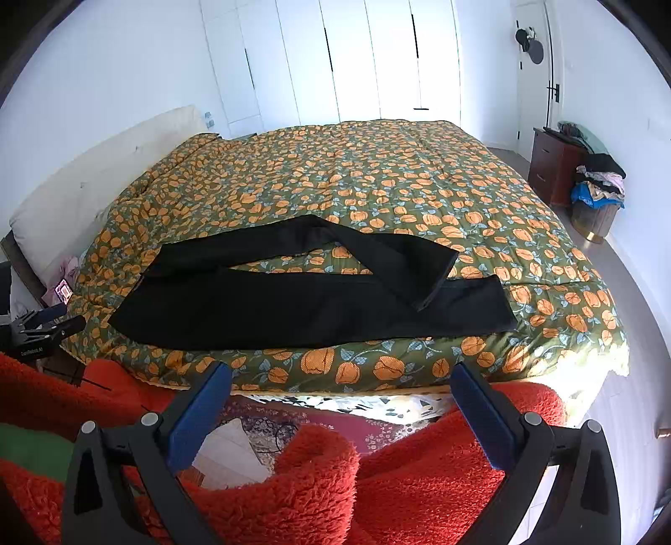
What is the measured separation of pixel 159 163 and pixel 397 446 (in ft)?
5.47

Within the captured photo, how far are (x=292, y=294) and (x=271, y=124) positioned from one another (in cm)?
244.9

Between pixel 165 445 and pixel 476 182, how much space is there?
3.042 feet

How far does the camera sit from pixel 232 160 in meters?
1.31

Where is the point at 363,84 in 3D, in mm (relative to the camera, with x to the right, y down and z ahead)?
(218, -1842, 1798)

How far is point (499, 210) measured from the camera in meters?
0.59

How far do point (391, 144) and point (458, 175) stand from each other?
48.1 cm

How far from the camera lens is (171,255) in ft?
2.23

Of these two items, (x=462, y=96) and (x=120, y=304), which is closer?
(x=120, y=304)

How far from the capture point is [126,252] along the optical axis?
73.0 cm

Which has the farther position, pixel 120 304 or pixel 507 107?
pixel 507 107

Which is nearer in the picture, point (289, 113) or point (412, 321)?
point (412, 321)

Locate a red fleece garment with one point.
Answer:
(336, 482)

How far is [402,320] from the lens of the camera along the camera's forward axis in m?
0.39

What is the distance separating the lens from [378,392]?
360 millimetres

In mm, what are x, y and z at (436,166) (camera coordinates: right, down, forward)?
(367, -461, 850)

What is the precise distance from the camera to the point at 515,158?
2.12 meters

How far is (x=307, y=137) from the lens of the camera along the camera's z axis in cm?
142.6
